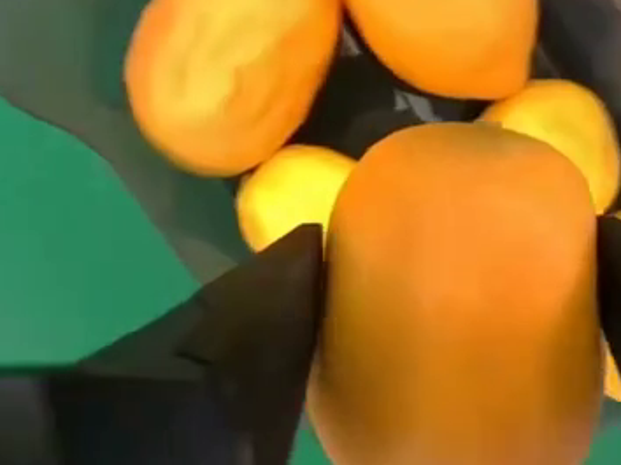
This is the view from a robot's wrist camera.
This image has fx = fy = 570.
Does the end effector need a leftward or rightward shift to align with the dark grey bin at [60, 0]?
left
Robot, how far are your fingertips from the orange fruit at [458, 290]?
27 millimeters
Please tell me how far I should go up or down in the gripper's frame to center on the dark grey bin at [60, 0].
up 35 millimeters
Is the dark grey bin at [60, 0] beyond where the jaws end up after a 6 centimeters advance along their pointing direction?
yes
